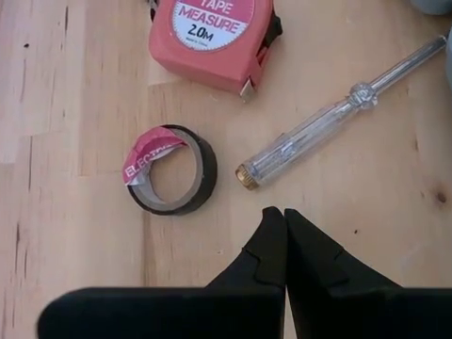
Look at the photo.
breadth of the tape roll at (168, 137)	4.3 cm.
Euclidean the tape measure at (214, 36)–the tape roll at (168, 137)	5.2 cm.
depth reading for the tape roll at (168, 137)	14.7 cm.
